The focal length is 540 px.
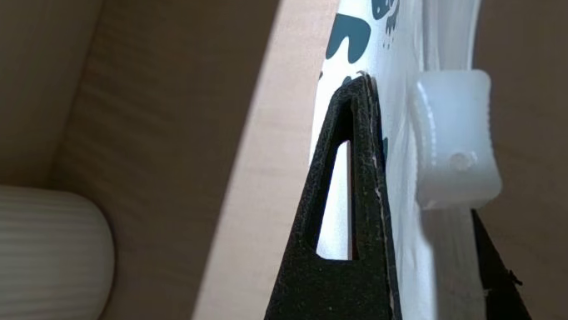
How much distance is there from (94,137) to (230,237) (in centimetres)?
12.6

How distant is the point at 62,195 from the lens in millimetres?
327

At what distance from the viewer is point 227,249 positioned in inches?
11.05

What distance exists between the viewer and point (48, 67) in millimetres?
349

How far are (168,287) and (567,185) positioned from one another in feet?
0.672

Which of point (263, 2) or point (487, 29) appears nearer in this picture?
point (487, 29)

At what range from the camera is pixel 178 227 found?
0.986 ft

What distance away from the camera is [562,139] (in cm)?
20.1

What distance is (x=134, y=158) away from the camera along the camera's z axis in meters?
0.327

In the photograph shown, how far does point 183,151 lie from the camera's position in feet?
1.001

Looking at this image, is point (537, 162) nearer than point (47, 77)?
Yes

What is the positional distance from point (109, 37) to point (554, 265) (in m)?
0.290

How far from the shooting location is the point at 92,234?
0.315 meters

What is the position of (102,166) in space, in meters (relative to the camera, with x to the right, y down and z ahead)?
(-0.110, 0.003, 0.342)

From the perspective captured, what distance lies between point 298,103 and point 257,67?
34 millimetres

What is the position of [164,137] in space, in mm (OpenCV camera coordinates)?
(-67, -13, 314)

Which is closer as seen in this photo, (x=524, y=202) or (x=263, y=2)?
(x=524, y=202)

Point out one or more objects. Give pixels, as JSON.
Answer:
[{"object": "bag", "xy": [409, 16]}]
